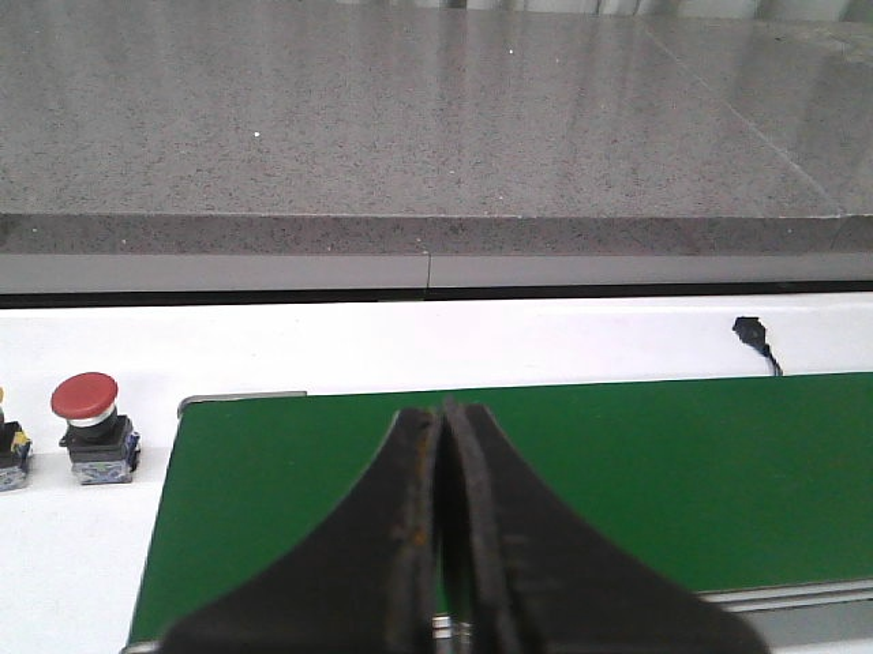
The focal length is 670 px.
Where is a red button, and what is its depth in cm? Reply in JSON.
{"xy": [86, 394], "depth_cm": 42.0}
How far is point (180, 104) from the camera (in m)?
0.71
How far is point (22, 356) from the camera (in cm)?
54.2
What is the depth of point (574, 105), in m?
0.78
